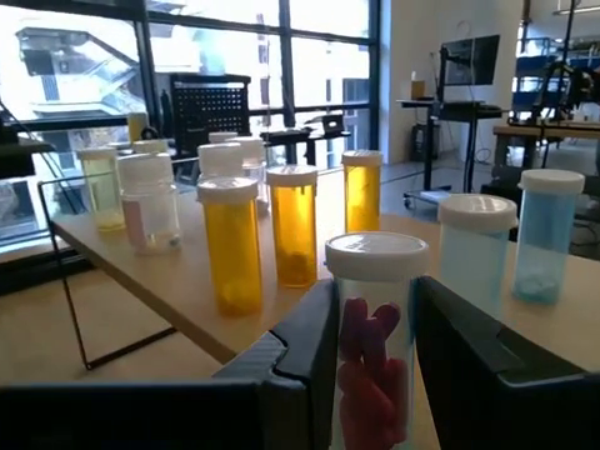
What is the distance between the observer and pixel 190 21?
3539mm

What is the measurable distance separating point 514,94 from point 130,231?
509.1 cm

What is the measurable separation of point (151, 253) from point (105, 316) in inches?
10.61

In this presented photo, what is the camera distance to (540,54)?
442.6cm

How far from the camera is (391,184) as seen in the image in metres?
4.393

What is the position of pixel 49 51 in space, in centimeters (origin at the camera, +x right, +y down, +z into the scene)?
(-179.2, -124.5, 306.8)

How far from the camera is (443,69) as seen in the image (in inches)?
120.34

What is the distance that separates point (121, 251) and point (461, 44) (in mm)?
3292

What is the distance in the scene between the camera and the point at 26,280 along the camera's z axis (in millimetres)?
573

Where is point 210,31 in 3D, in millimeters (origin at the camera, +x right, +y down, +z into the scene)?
(-783, -1711, 3658)

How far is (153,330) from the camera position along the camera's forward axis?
45.5cm

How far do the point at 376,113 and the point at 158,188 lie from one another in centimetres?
507.8

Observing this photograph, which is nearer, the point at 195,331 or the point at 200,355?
the point at 195,331

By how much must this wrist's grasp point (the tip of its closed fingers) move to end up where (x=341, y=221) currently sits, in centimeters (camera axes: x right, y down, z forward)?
(1.4, -2.1, 22.6)

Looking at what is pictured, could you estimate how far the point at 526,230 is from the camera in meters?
0.183

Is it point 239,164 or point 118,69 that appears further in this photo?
point 118,69

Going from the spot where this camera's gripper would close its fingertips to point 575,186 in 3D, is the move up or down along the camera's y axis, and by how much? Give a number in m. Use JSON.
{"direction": "up", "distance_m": 0.035}

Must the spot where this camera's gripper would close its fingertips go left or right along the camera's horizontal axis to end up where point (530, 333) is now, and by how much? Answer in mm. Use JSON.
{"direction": "right", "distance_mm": 78}

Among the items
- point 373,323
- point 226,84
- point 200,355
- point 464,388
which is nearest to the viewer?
point 464,388

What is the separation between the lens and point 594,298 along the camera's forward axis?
187 millimetres

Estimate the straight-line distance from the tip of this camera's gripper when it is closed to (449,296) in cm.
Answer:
2.3

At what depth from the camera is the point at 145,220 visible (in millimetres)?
264

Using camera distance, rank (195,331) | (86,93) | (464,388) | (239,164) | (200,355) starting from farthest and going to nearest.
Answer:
(86,93) > (200,355) > (239,164) > (195,331) > (464,388)

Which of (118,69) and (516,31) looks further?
(516,31)

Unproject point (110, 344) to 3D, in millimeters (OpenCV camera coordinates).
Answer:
(-194, 123, 436)

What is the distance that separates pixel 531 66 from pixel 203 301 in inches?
214.22

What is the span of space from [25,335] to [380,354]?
490 millimetres
